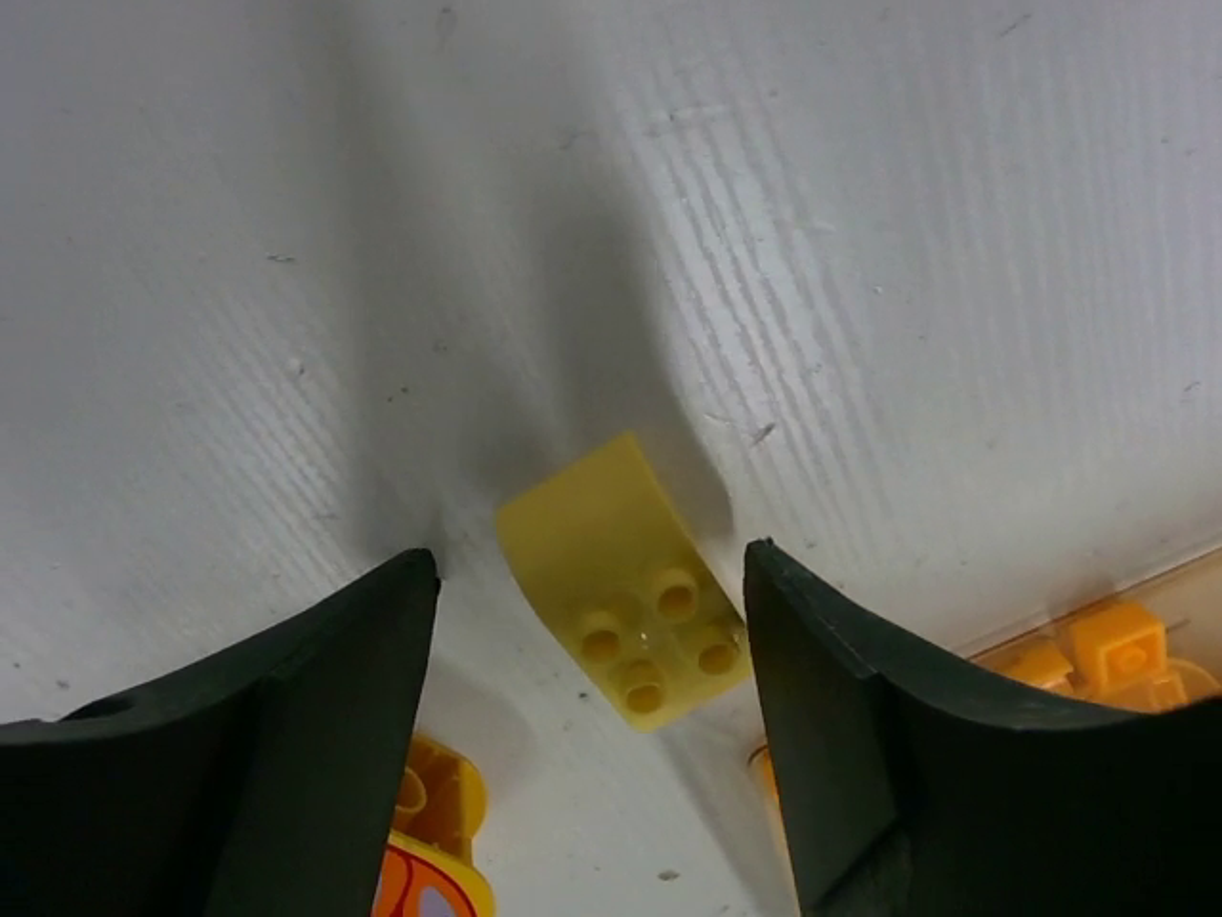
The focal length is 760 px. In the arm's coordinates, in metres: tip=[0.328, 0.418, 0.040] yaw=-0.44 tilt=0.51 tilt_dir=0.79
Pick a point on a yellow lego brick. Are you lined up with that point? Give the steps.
Yellow lego brick: pixel (608, 568)
Going straight down, the gripper lands at: (588, 561)
Offset right in the picture ≈ 0.001 m
Offset up in the picture ≈ 0.006 m
Picture right, in the arm's axes = (cos(yaw), sin(yaw)) = (cos(-0.44), sin(-0.44)) = (0.905, -0.426)
Picture up, in the arm's axes = (-sin(yaw), cos(yaw)) = (0.426, 0.905)
Move = offset right * picture right + offset up * picture up = 0.001 * (0.905, -0.426) + 0.006 * (0.426, 0.905) = (0.003, 0.005) m
New position = tip + move = (0.328, 0.418) + (0.003, 0.005) = (0.331, 0.423) m
Distance to move = sqrt(0.003^2 + 0.005^2) = 0.006 m
Lined up (within 0.02 m)? 0.006 < 0.02, so yes
